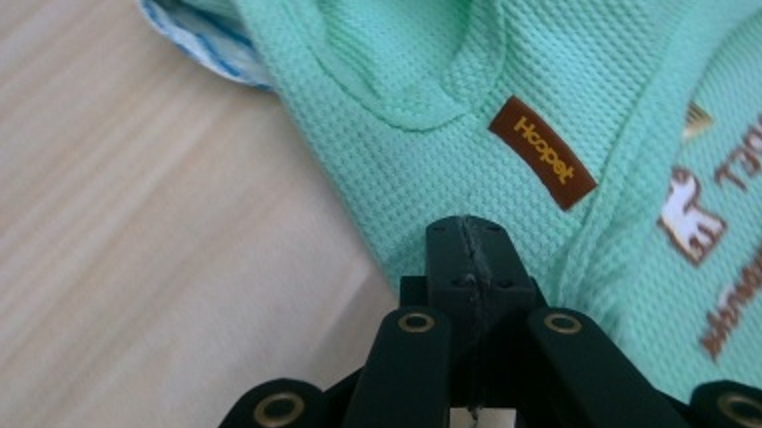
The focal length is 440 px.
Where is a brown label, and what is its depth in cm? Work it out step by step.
Location: (519, 127)
Edge pixels: (503, 108), (583, 197)
Size in the image = √((583 − 503)² + (197 − 108)²) = 120 px
True size ≈ 2.8 cm
Depth = focal length × true size ÷ size in the image = 440 × 2.8 ÷ 120 = 10.3 cm
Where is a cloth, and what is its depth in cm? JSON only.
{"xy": [697, 253], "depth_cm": 11.5}
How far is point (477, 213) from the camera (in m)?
0.10
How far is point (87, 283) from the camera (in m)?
0.11
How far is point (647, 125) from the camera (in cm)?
10.0
